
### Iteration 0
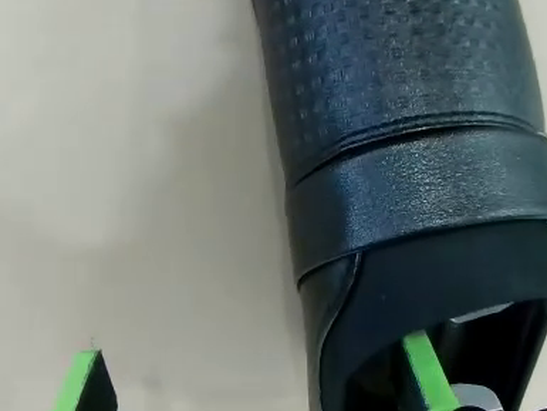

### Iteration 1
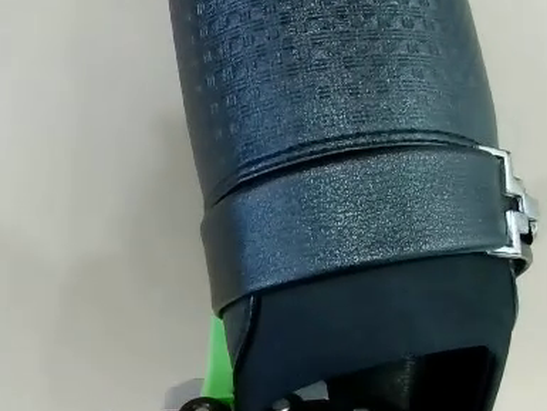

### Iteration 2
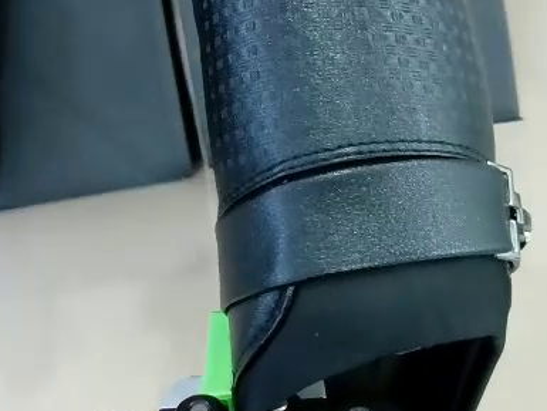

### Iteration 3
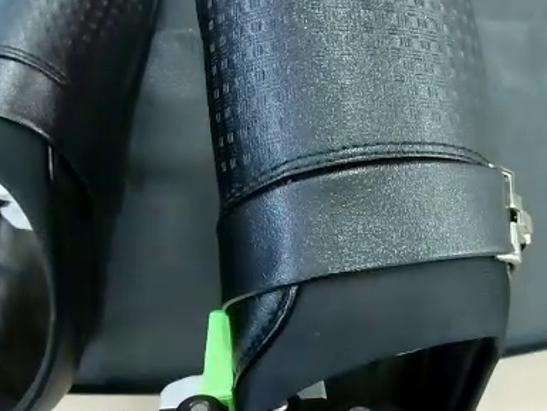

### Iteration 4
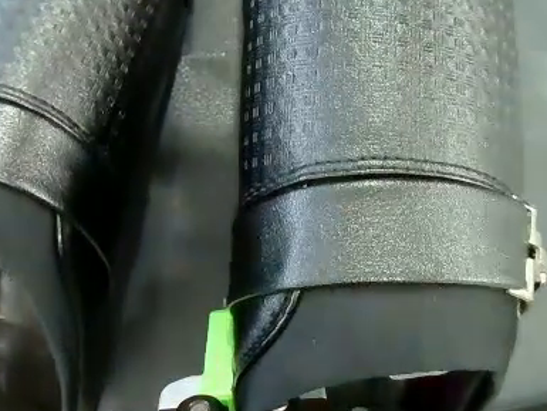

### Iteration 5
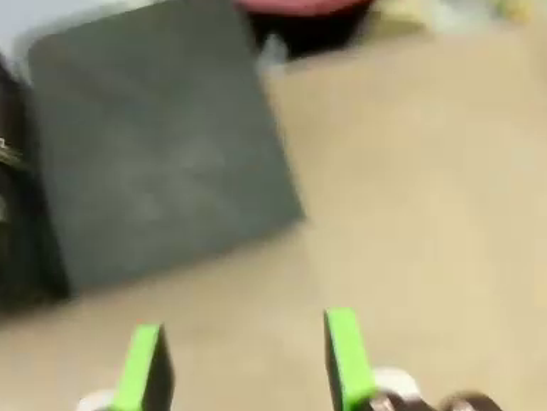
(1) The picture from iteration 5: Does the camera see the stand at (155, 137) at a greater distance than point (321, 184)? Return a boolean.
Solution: False
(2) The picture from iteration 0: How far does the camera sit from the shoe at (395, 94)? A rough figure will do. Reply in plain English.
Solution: The shoe at (395, 94) sits 0.11 m from the camera.
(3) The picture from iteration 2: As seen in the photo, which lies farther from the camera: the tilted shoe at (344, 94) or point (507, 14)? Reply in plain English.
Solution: Between the tilted shoe at (344, 94) and point (507, 14), the greater distance from the camera belongs to point (507, 14).
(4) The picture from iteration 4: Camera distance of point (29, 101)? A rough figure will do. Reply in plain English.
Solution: The estimated depth of point (29, 101) from the camera is 0.12 m.
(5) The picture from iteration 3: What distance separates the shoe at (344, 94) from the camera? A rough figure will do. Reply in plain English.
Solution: The depth of the shoe at (344, 94) is 0.10 m.
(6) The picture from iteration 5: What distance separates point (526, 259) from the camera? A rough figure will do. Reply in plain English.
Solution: Seen from the camera, point (526, 259) lies at a depth of 0.51 m.
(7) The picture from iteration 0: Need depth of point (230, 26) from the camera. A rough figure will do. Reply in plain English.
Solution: The distance between the lens and point (230, 26) is 0.17 m.
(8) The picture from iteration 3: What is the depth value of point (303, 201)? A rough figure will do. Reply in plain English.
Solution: From where the picture was taken, point (303, 201) is about 0.10 m away.
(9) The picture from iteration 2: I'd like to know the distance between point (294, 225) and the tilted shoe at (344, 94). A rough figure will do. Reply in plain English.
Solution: The tilted shoe at (344, 94) lies at a distance from point (294, 225) of about 0.03 m.
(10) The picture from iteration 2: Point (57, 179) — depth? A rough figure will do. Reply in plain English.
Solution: Looking through the camera, point (57, 179) is about 0.31 m away.
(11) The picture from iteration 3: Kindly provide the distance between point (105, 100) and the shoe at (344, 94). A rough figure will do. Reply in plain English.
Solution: Point (105, 100) and the shoe at (344, 94) are 0.11 m apart.
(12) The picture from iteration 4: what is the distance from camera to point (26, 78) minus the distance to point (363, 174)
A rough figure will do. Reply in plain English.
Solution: Depth-wise, point (26, 78) exceeds point (363, 174) by 0.02 m.
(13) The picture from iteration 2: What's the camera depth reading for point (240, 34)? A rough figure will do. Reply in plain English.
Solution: The distance from the camera to point (240, 34) comes out to 0.11 m.
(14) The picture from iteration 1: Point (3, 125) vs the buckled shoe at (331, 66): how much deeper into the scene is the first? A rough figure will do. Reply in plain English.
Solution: The extra depth of point (3, 125) over the buckled shoe at (331, 66) is 0.06 m.
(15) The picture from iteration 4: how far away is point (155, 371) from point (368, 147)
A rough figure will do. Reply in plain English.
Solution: As the crow flies, point (368, 147) to point (155, 371) is 0.16 m.
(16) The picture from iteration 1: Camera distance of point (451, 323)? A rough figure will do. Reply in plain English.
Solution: Point (451, 323) sits 0.09 m from the camera.
